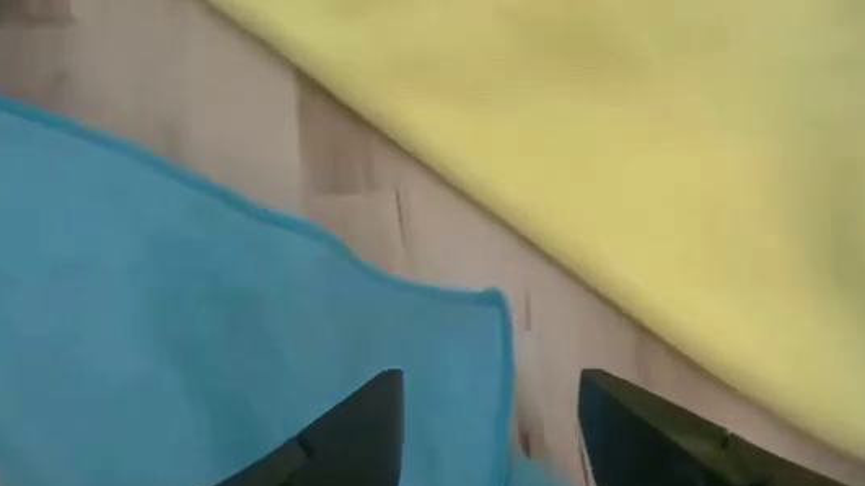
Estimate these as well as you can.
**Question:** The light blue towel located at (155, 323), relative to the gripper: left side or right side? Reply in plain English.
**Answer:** Compared with the jaws, the light blue towel located at (155, 323) is off to the left.

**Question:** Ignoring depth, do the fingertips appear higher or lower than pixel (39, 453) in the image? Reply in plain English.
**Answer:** In the image, the fingertips appear higher than pixel (39, 453).

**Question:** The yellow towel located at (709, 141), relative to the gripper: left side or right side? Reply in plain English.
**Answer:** Compared with the jaws, the yellow towel located at (709, 141) is off to the right.

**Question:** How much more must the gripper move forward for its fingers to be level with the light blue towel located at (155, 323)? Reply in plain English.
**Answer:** Depth-wise, along the approach, the light blue towel located at (155, 323) lies in front of the fingers by 8.7 centimeters.

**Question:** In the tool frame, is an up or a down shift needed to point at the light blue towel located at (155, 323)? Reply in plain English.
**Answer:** To aim directly at the light blue towel located at (155, 323), the end effector must shift, in its own frame, down.

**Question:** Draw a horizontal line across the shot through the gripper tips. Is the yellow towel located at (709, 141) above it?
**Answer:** Yes.

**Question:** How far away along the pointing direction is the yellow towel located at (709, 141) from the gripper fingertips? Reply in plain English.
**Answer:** Measured along the approach axis, the fingertips are short of the yellow towel located at (709, 141) by 12.5 centimeters.

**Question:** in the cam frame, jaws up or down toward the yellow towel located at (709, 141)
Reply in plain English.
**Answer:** From the wrist cam's viewpoint, getting the tool on the yellow towel located at (709, 141) means going up.

